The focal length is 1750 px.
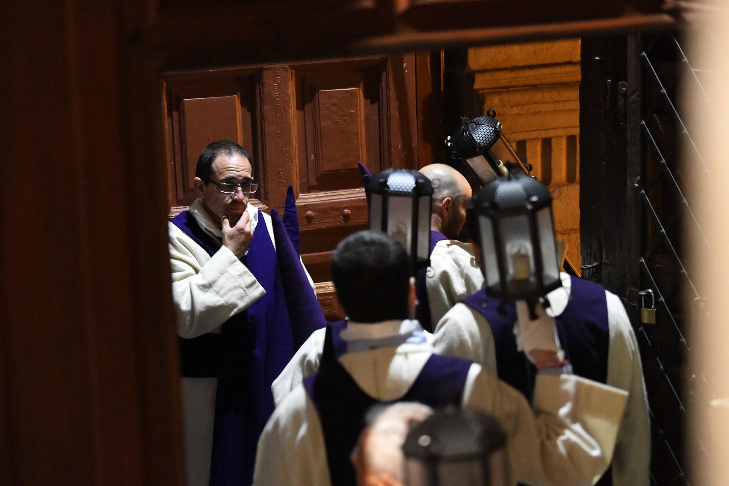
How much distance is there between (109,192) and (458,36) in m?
0.71

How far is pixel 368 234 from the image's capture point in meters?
3.60

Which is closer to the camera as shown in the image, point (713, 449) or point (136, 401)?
point (136, 401)

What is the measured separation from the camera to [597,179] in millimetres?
6184

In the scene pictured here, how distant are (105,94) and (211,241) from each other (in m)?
3.50

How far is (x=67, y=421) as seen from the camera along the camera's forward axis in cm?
332

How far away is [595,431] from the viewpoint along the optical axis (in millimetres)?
3451

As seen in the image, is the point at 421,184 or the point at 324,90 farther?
the point at 324,90

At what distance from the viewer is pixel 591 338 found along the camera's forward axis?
399 centimetres

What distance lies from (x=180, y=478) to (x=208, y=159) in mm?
3246

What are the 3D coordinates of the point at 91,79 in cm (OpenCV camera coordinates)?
(-49, -29, 317)

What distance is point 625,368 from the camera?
404 centimetres

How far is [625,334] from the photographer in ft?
13.3

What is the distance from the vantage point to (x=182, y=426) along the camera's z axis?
3383 mm

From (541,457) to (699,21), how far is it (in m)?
0.88

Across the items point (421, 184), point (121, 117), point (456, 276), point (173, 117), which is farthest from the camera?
point (173, 117)

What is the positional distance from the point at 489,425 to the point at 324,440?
2.56ft

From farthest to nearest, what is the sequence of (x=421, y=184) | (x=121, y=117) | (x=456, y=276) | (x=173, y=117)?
(x=173, y=117)
(x=456, y=276)
(x=421, y=184)
(x=121, y=117)

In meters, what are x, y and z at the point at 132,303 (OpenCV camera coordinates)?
(-0.43, 0.11, 3.27)

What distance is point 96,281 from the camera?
10.6ft

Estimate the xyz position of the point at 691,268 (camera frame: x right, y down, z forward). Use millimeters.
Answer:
(1024, 78, 5487)

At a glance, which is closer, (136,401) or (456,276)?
(136,401)

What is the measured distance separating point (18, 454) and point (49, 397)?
0.44ft
